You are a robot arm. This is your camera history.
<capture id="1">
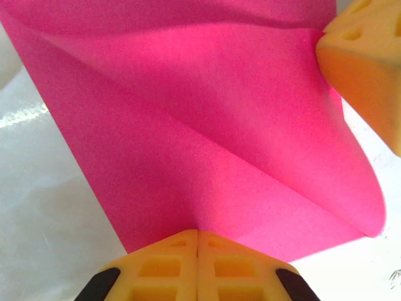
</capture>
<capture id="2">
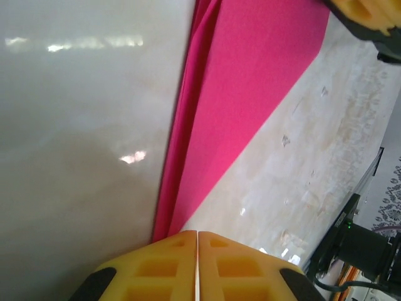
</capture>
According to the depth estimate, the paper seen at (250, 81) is 97 mm from the camera.
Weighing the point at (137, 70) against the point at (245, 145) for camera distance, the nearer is the point at (137, 70).
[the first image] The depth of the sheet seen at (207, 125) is 81 mm.
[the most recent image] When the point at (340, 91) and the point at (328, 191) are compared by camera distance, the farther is the point at (328, 191).
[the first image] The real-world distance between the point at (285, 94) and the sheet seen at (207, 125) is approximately 29 mm.
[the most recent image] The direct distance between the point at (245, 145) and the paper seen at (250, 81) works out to 28 mm.
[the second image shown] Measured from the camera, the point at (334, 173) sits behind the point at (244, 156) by 151 mm.
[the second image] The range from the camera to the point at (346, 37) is 163 mm.
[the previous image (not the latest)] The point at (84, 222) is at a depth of 81 mm.
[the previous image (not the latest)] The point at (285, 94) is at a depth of 84 mm.
